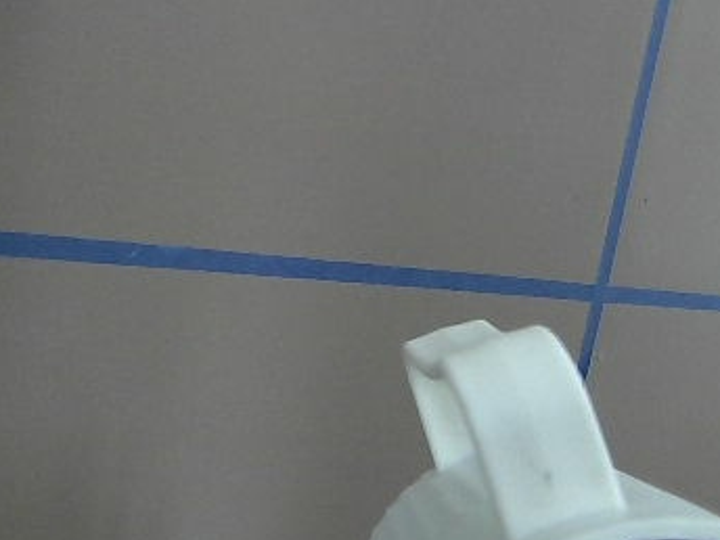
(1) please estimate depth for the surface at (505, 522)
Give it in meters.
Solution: 0.17 m
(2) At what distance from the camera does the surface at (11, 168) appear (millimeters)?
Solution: 361 mm
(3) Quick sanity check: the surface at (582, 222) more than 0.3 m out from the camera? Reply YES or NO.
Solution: YES
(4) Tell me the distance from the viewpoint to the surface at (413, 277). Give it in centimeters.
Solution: 48 cm
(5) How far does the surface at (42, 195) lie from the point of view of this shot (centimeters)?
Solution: 37 cm
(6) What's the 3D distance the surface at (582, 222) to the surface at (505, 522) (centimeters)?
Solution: 39 cm
